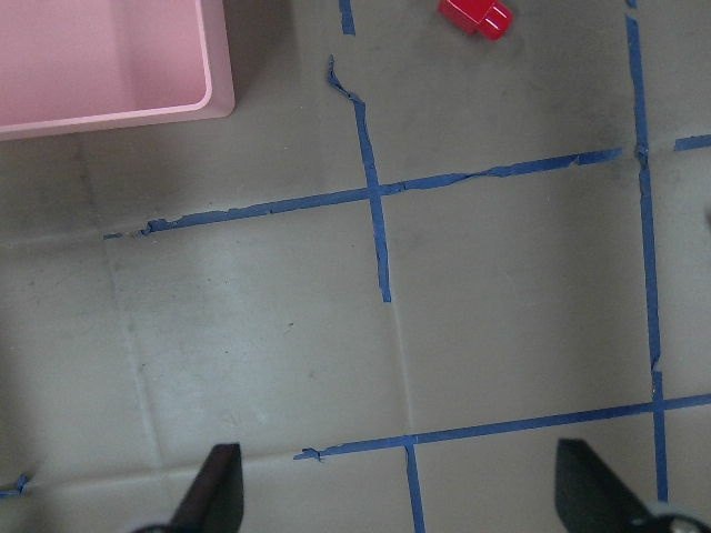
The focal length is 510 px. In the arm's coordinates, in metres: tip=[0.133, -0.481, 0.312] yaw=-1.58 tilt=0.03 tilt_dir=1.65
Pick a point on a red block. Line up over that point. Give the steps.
Red block: at (490, 17)
Where the gripper would land: (382, 296)
Gap right in the picture ≈ 0.090 m
Gap up in the picture ≈ 0.232 m
Picture right, in the arm's axes = (cos(yaw), sin(yaw)) = (cos(-1.58), sin(-1.58)) = (-0.009, -1.000)
Picture up, in the arm's axes = (-sin(yaw), cos(yaw)) = (1.000, -0.009)
Move = gap right × picture right + gap up × picture up = 0.090 × (-0.009, -1.000) + 0.232 × (1.000, -0.009) = (0.231, -0.092) m
Target = tip + move = (0.133, -0.481) + (0.231, -0.092) = (0.364, -0.573) m
Length of the move = √(0.231² + (-0.092)²) = 0.249 m
Lined up to begin with (within 0.02 m)? 0.249 ≥ 0.02, so no
